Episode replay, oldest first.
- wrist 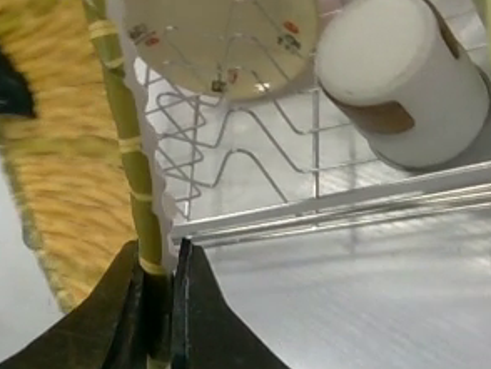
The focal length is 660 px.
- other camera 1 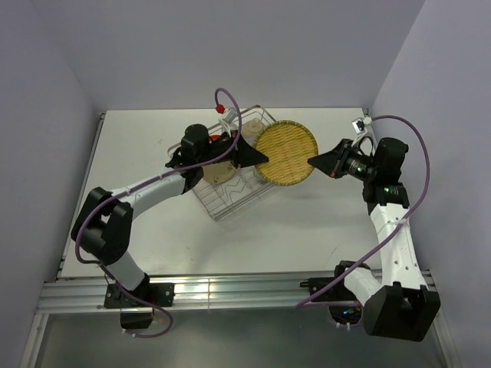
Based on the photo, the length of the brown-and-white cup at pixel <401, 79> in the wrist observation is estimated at 4 inches.
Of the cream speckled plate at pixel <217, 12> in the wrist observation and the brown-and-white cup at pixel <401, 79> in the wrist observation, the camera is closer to the brown-and-white cup.
